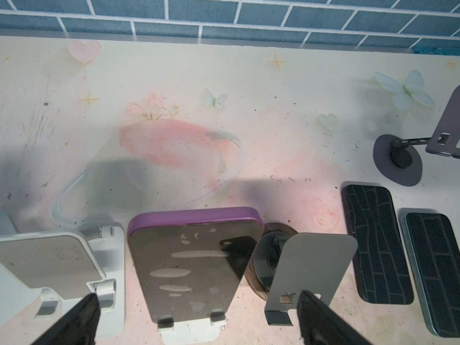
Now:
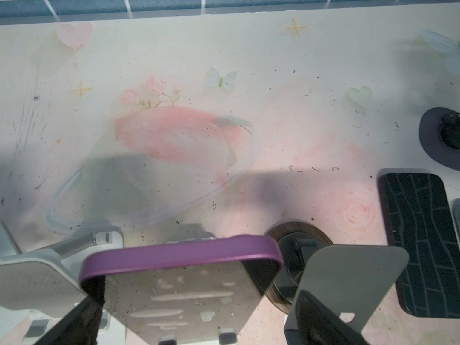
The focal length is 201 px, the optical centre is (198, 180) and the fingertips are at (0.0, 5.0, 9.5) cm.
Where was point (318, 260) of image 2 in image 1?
[289, 247]
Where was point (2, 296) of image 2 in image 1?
[28, 271]
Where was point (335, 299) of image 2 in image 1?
[304, 280]
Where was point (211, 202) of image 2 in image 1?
[204, 204]
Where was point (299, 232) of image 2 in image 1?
[278, 231]
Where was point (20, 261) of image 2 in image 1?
[56, 235]
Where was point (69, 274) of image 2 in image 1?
[92, 252]
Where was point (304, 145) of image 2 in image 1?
[282, 158]
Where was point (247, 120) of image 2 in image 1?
[235, 135]
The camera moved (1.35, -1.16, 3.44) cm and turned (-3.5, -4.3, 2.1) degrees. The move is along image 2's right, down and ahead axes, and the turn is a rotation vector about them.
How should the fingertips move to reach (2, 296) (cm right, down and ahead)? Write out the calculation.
Match in image 1: (28, 271)
Lens distortion: small
Corrected for the turn = (28, 271) rotated by (3.5, 4.3, -2.1) degrees = (59, 257)
Disparity in x = 59 − 2 = 57 px
Pixels from centre = 59 − 198 = -139 px
Depth = (focal length × move right − pixels from centre × move ahead) ÷ disparity = (201 × 1.35 − (-139) × 3.44) ÷ 57 = (271.35 − (-478.16)) ÷ 57 = 749.51 ÷ 57 = 13.1 cm
Right of the camera ≈ -12.8 cm
Down from the camera ≈ 7.1 cm
From the fingertips = (right, down, depth) − fingertips = (-12.8, 7.1, 13.1) − (0.0, 5.0, 9.5) = (-12.8, 2.1, 3.6) cm
Would the fingertips close on that exact spot? no
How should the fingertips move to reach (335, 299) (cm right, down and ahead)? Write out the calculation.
Match in image 1: (304, 280)
Lens distortion: small
Corrected for the turn = (304, 280) rotated by (3.5, 4.3, -2.1) degrees = (324, 265)
Disparity in y = 265 − 299 = -34 px
Pixels from centre = 265 − 180 = 85 px
Depth = (focal length × move down − pixels from centre × move ahead) ÷ disparity = (201 × (-1.16) − 85 × 3.44) ÷ (-34) = (-233.16 − 292.4) ÷ (-34) = -525.56 ÷ (-34) = 15.5 cm
Right of the camera ≈ 10.6 cm
Down from the camera ≈ 8.6 cm
From the fingertips = (right, down, depth) − fingertips = (10.6, 8.6, 15.5) − (0.0, 5.0, 9.5) = (10.6, 3.6, 6.0) cm
Would the fingertips close on that exact spot? no
